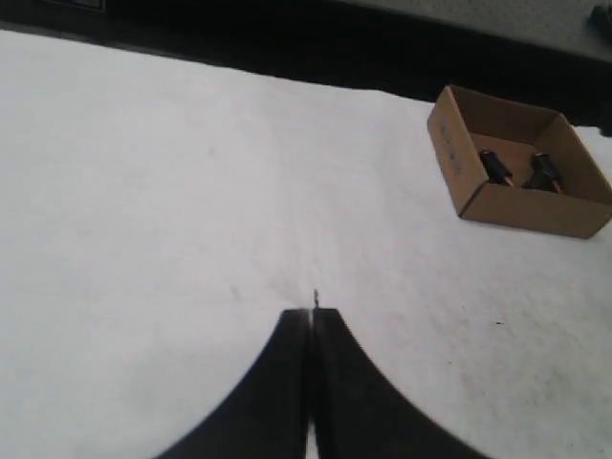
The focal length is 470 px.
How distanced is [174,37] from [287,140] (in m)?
0.211

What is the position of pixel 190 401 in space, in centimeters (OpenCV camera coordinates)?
(-6.7, 11.1, 27.4)

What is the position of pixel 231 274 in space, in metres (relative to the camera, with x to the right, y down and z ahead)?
(-0.054, 0.047, 0.339)

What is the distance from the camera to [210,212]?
0.374 m

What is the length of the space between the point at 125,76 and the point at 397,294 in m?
0.331

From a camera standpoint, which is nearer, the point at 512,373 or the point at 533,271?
the point at 512,373

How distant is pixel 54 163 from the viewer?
1.216ft

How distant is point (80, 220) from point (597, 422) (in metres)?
0.389

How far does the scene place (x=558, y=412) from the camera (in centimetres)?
32.8

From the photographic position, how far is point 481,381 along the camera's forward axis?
33.0cm

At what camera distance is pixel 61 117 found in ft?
1.335

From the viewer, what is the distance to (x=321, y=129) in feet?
1.590

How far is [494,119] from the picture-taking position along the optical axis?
0.554 meters

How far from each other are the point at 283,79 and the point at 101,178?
0.241 m

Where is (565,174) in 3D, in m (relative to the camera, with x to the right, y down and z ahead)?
(0.287, -0.038, 0.528)

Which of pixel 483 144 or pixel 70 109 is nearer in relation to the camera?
pixel 70 109

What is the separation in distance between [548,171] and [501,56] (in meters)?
0.211

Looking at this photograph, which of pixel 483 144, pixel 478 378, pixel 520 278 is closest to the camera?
pixel 478 378

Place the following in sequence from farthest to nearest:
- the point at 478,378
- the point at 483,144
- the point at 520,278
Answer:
1. the point at 483,144
2. the point at 520,278
3. the point at 478,378

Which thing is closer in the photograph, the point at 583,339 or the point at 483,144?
the point at 583,339

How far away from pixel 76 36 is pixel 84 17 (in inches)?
1.69

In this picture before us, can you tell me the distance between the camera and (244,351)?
0.302 meters

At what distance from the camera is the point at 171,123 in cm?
43.5
